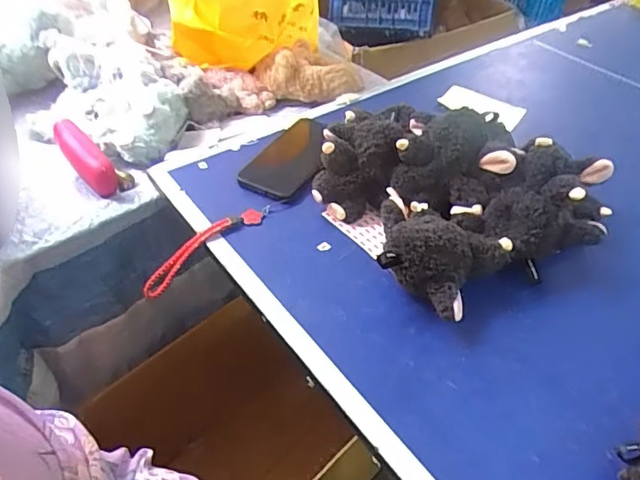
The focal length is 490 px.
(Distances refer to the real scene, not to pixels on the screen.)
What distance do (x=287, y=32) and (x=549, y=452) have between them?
68.5 cm

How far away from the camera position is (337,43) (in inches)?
55.93

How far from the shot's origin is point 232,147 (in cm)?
65.5

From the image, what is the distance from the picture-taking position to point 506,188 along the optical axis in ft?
1.651

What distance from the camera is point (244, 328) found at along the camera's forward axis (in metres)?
0.879

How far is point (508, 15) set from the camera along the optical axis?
162.2cm

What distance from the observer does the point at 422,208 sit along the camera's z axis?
52.4 centimetres

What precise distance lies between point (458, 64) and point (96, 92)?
0.582 metres

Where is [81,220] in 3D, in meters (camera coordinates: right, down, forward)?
(-0.281, -0.023, 0.580)

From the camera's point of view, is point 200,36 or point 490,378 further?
point 200,36

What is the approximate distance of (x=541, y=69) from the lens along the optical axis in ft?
2.633

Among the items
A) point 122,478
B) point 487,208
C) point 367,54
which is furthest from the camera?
point 367,54

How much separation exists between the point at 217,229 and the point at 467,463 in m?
0.327

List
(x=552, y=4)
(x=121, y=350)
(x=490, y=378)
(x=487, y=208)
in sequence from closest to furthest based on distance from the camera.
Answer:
(x=490, y=378)
(x=487, y=208)
(x=121, y=350)
(x=552, y=4)

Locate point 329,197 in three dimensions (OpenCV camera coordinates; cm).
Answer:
(1.1, -4.7, 54.4)

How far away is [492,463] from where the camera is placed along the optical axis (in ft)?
1.222

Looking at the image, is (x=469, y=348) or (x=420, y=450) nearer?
(x=420, y=450)

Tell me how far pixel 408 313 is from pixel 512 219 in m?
0.139

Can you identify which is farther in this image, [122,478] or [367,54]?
[367,54]

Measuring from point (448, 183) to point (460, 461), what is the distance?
0.913ft

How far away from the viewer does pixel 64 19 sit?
2.459 ft

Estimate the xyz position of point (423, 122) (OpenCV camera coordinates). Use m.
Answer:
(0.120, -0.136, 0.568)

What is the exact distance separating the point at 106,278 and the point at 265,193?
236 millimetres
